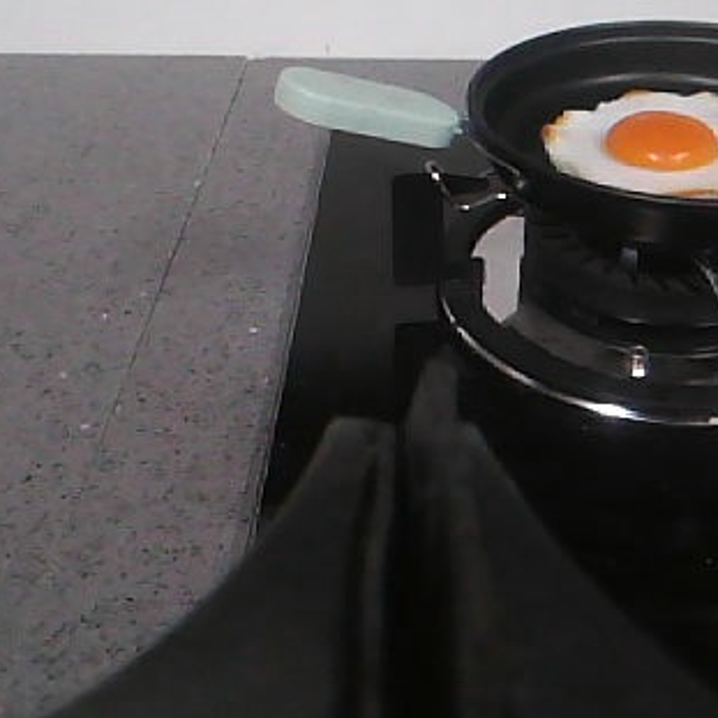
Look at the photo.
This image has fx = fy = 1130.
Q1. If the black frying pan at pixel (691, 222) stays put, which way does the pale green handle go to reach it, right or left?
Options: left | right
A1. right

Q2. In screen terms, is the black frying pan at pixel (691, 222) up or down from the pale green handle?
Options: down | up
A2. down

